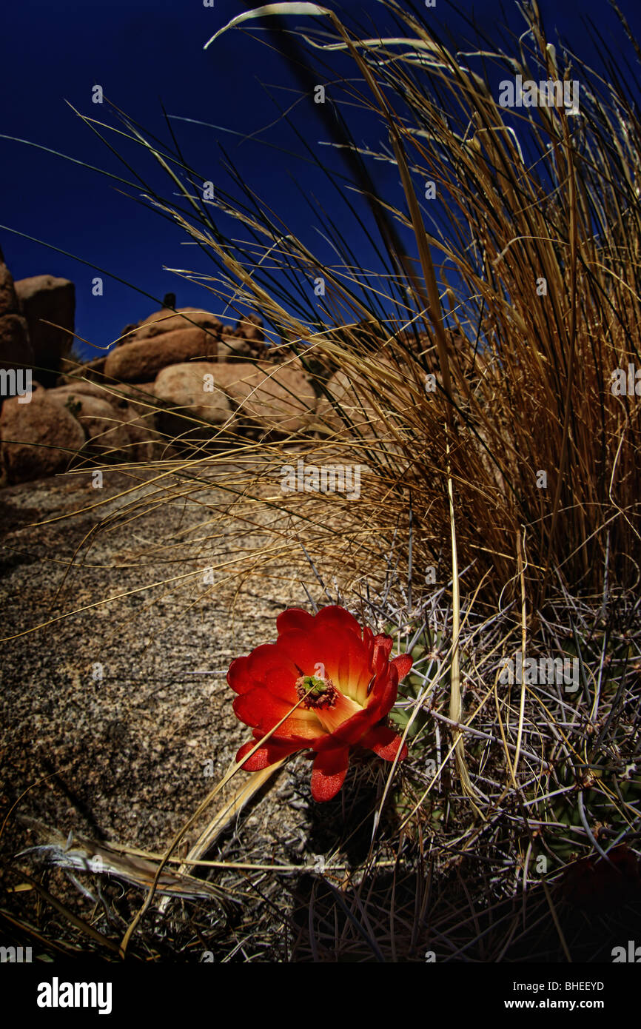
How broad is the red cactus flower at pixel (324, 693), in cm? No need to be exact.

About 5 centimeters.

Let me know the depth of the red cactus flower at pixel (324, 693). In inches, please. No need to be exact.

The red cactus flower at pixel (324, 693) sits about 7 inches away.

